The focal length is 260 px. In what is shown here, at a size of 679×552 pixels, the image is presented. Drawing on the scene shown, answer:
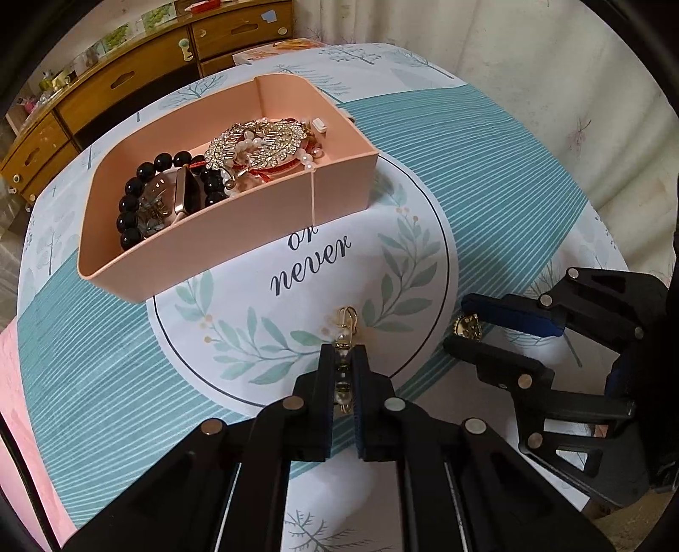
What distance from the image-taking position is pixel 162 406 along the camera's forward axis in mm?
113

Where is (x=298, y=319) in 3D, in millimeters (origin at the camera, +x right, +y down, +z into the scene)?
(-21, 17, 136)

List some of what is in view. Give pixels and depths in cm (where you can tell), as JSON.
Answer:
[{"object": "curtain", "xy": [551, 85]}, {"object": "rhinestone leaf brooch", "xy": [254, 144], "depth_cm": 15.8}, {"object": "pink box", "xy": [238, 231], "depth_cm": 12.7}, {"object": "gold pearl pin", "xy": [345, 329], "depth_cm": 13.5}]

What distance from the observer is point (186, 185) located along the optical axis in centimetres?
13.5

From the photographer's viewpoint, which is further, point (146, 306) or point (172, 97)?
point (172, 97)

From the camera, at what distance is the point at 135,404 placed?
11.1 centimetres

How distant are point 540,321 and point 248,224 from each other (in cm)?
15.8

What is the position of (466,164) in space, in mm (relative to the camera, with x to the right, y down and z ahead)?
(112, -108, 190)

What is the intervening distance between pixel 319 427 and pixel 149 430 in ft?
0.39

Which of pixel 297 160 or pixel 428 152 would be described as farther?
pixel 428 152

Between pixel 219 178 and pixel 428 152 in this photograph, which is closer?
pixel 219 178

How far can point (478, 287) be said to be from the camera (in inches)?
5.87

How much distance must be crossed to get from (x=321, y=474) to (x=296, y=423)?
0.06 metres

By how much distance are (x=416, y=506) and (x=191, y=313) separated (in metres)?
0.14

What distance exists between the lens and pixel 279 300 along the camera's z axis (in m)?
0.14

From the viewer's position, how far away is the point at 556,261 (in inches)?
6.41

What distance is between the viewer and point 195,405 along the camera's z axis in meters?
0.12

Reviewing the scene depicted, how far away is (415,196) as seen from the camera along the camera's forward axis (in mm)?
171
